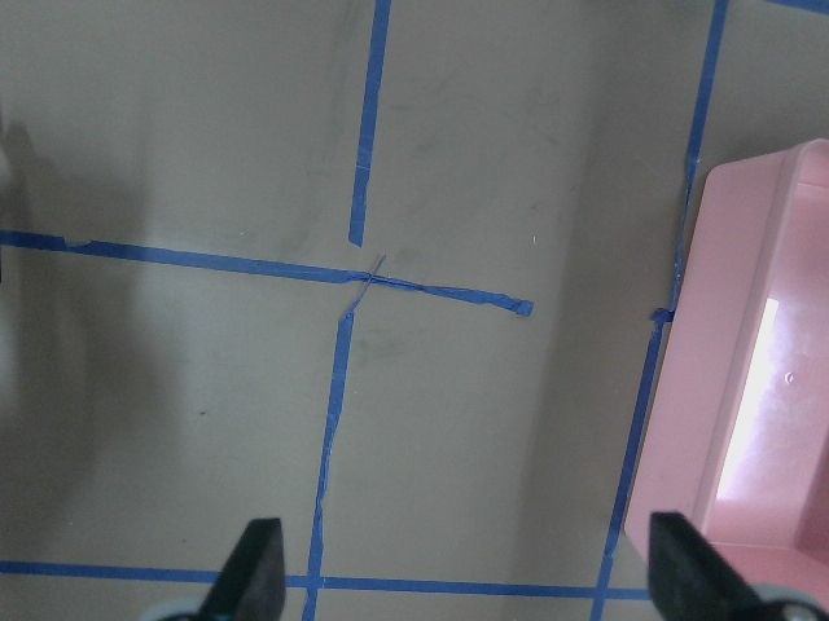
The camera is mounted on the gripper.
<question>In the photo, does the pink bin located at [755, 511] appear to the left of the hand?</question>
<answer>no</answer>
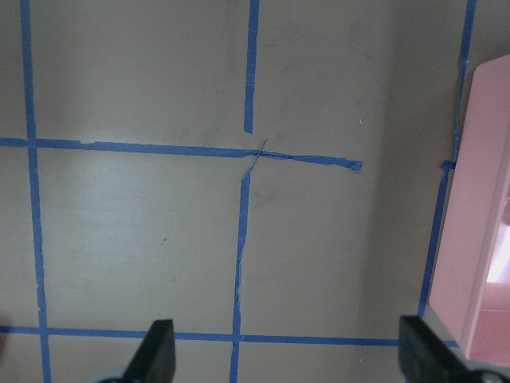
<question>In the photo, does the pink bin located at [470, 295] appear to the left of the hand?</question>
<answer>no</answer>
